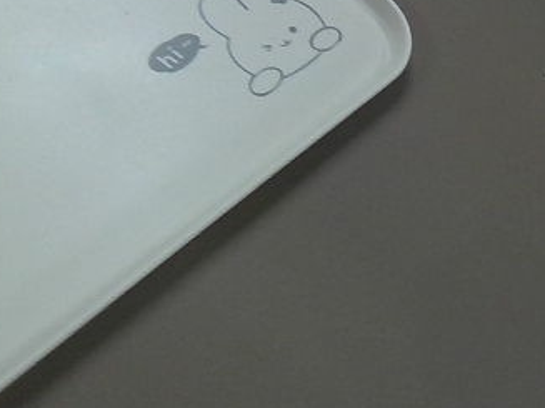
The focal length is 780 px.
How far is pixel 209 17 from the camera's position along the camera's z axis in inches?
15.13

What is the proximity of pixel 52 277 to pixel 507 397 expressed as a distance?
199 millimetres

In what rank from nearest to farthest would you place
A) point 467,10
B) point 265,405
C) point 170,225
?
point 265,405, point 170,225, point 467,10

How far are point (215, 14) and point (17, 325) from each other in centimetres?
17.1

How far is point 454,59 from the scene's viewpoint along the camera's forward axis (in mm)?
400

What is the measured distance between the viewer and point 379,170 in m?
0.369

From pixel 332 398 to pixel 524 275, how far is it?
0.110 meters

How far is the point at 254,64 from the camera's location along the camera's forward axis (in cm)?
37.8

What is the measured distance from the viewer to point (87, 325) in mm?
324

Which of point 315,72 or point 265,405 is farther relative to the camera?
point 315,72

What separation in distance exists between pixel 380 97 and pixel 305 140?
0.051 metres

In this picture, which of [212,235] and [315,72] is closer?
[212,235]

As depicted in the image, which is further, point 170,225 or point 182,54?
point 182,54

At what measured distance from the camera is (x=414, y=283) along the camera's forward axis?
1.147 ft

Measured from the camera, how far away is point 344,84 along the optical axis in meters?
0.381

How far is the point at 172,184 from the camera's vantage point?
1.145 feet

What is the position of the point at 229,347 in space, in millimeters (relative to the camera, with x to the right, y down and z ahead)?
(-17, 59, 328)

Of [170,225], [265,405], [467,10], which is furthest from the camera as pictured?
[467,10]

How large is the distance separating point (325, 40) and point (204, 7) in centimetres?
6.2

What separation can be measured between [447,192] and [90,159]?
6.47 inches

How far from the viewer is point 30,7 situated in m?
0.372

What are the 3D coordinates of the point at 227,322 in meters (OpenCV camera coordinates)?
(-0.018, 0.049, 0.332)

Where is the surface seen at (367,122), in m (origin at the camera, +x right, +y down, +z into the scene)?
(0.046, -0.040, 0.378)
